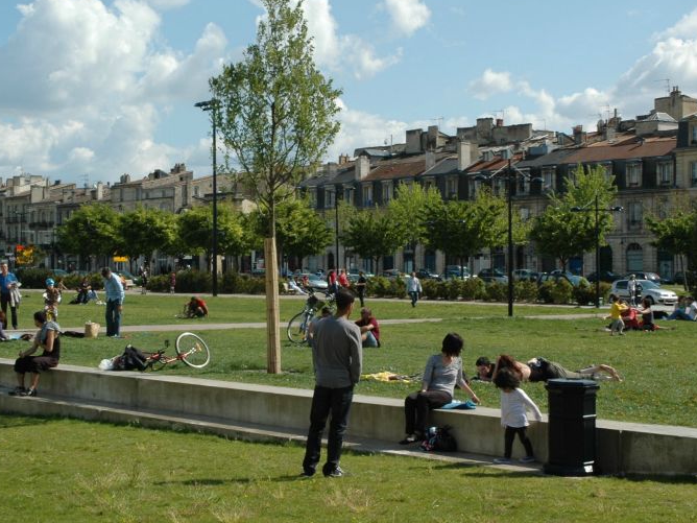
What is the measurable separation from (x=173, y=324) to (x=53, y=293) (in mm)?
10684

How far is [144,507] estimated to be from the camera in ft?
29.9

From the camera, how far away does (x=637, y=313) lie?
1137 inches

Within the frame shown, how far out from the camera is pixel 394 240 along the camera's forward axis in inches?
2922

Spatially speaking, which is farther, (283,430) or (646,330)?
(646,330)

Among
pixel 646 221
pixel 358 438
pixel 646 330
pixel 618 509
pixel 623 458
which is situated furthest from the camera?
pixel 646 221

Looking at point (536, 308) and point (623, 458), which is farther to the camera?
point (536, 308)

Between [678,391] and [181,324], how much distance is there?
19303mm

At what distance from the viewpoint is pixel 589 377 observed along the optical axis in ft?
51.6

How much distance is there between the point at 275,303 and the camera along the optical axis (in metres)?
16.3

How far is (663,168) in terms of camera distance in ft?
265

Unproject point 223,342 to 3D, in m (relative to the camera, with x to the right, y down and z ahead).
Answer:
(-2.59, 1.69, 23.24)

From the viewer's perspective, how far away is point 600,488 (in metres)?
9.39

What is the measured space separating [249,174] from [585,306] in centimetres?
2955

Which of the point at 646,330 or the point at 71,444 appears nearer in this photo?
the point at 71,444

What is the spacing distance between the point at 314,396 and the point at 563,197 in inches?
2762

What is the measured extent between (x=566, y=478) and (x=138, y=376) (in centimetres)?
715

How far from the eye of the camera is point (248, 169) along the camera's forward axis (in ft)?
58.6

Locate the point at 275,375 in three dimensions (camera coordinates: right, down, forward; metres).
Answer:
(-1.04, 1.63, 16.12)

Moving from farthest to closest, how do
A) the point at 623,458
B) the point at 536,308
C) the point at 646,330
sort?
the point at 536,308, the point at 646,330, the point at 623,458

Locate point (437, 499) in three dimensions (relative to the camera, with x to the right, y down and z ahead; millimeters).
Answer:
(706, 1891, 9018)

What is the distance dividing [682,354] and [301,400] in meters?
10.8

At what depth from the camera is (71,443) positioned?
12.7 meters
